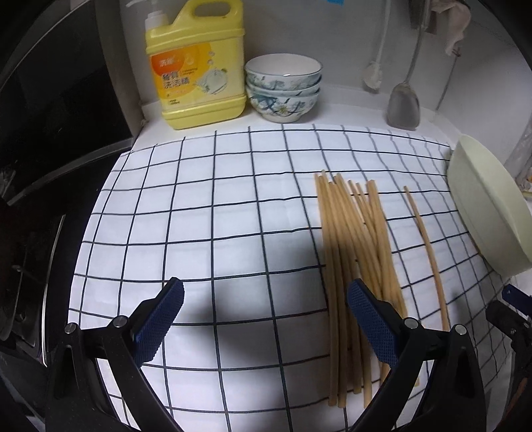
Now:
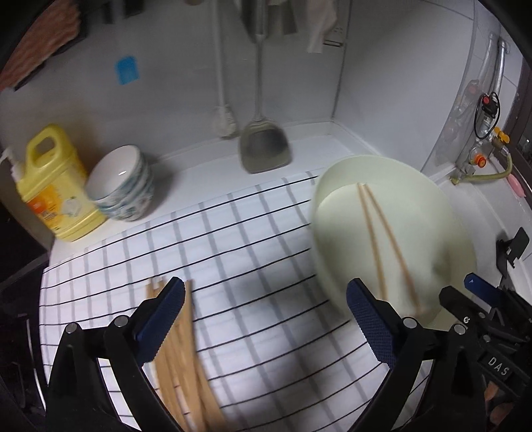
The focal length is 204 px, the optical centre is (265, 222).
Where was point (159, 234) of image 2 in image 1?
[327, 137]
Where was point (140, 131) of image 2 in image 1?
[306, 50]
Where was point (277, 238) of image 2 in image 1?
[426, 175]
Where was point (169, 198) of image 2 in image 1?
[322, 118]
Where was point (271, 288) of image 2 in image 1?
[433, 210]
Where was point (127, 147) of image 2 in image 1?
[297, 55]
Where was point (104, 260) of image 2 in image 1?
[251, 144]
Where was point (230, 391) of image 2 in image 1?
[417, 303]
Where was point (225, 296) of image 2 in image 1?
[404, 205]
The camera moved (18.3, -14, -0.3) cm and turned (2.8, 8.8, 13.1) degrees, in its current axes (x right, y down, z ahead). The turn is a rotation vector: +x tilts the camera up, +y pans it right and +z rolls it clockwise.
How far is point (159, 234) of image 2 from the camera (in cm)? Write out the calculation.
Match in image 1: (327, 137)
Lens distortion: too large to triangulate
Depth ≈ 28.3 cm
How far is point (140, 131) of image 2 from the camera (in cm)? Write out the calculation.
Match in image 1: (306, 50)
Lens distortion: too large to triangulate
Depth ≈ 28.9 cm
